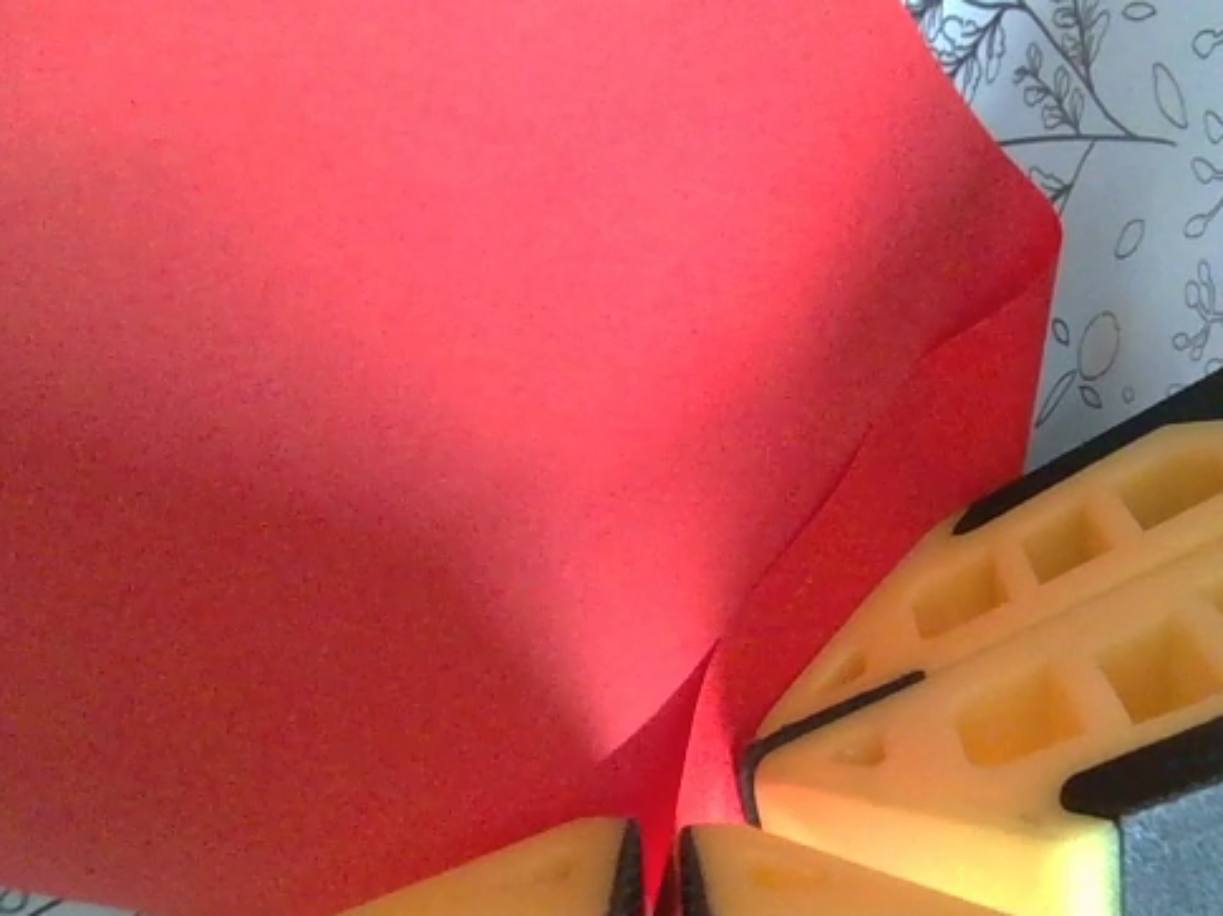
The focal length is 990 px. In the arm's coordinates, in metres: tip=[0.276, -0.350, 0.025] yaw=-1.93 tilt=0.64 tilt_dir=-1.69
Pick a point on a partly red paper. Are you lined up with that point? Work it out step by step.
Partly red paper: at (379, 301)
Spot straight below the gripper: (621, 823)
Offset right in the picture ~ -0.020 m
Offset up in the picture ~ 0.054 m
Picture right, in the arm's axes = (cos(yaw), sin(yaw)) = (cos(-1.93), sin(-1.93)) = (-0.352, -0.936)
Picture up, in the arm's axes = (-sin(yaw), cos(yaw)) = (0.936, -0.352)
Move = offset right * picture right + offset up * picture up = -0.020 * (-0.352, -0.936) + 0.054 * (0.936, -0.352) = (0.058, 0.000) m
New position = tip + move = (0.276, -0.350) + (0.058, 0.000) = (0.334, -0.350) m
Length of the move = sqrt(0.058**2 + 0.000**2) = 0.058 m
Lined up (within 0.02 m)? 0.058 >= 0.02, so no
